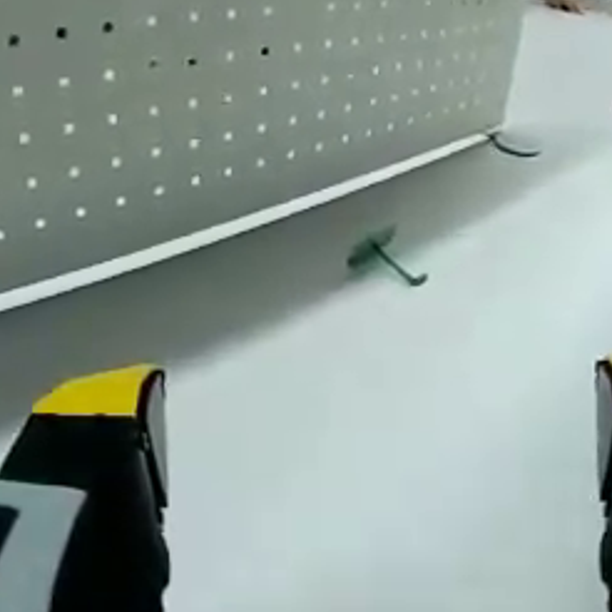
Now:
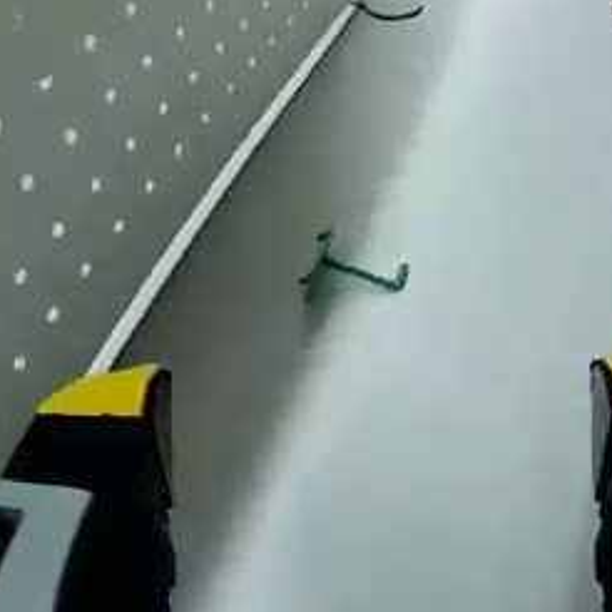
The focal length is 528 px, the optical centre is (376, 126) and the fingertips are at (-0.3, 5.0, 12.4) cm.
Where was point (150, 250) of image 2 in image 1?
[220, 211]
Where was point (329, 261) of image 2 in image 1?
[379, 250]
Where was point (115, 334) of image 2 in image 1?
[175, 243]
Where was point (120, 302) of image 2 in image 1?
[185, 228]
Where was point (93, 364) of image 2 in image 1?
[148, 253]
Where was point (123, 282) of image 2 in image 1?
[191, 217]
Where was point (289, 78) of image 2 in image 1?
[400, 161]
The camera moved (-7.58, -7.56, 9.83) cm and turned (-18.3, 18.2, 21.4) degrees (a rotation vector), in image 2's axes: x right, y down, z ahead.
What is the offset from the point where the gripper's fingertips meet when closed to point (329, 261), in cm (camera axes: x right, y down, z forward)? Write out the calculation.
Match in image 1: (379, 250)
Lens distortion: small
With the camera's turn undone = (379, 250) rotated by (18.3, -18.2, -21.4) degrees = (225, 105)
Disparity in y = 105 - 261 = -156 px
Pixels from centre = 105 - 126 = -21 px
Depth = (focal length × move down - pixels from centre × move ahead) / disparity = (528 × (-7.56) - (-21) × 9.83) / (-156) = (-3991.68 - (-206.43)) / (-156) = -3785.25 / (-156) = 24.3 cm
Right of the camera ≈ -2.2 cm
Down from the camera ≈ 6.4 cm
Offset = (right, down, depth) - fingertips = (-2.2, 6.4, 24.3) - (-0.3, 5.0, 12.4) = (-1.9, 1.4, 11.9) cm
Between the fingers? no
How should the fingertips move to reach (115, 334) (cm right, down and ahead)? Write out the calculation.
Match in image 1: (175, 243)
Lens distortion: too large to triangulate
Estimated depth ≈ 21.2 cm
Right of the camera ≈ -12.2 cm
Down from the camera ≈ 9.8 cm
Offset = (right, down, depth) - fingertips = (-12.2, 9.8, 21.2) - (-0.3, 5.0, 12.4) = (-11.9, 4.8, 8.8) cm
Between the fingers? no
